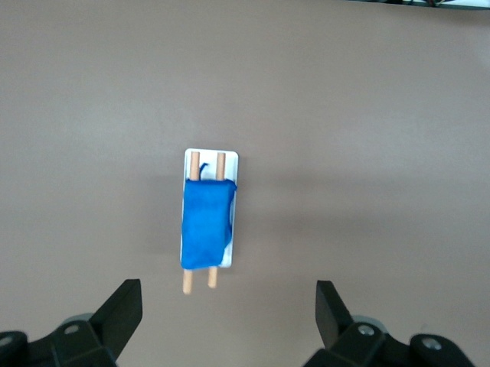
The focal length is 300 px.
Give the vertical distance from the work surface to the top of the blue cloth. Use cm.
Its top is 13.3 cm up.
